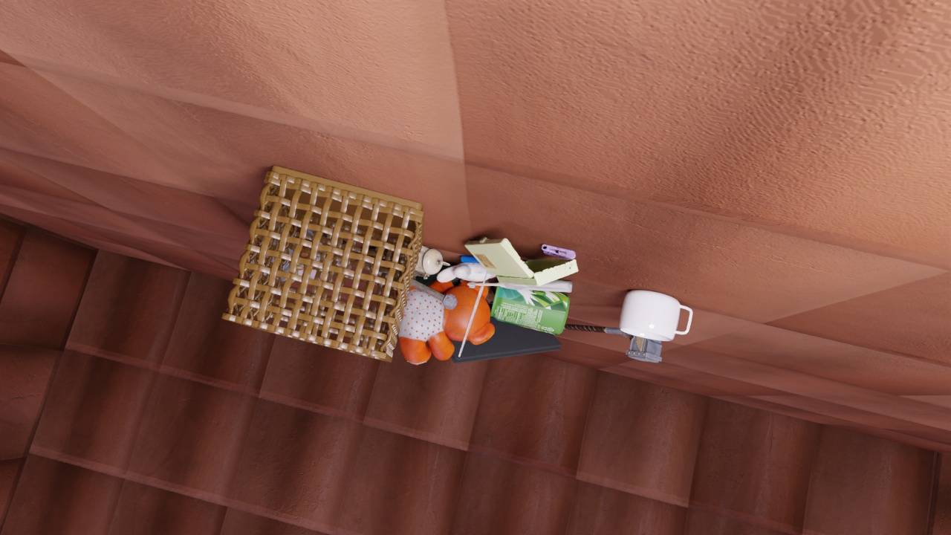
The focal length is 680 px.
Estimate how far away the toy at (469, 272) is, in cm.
123.7
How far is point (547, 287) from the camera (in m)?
1.198
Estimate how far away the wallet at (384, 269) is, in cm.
138.3
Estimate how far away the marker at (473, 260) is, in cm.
116.9
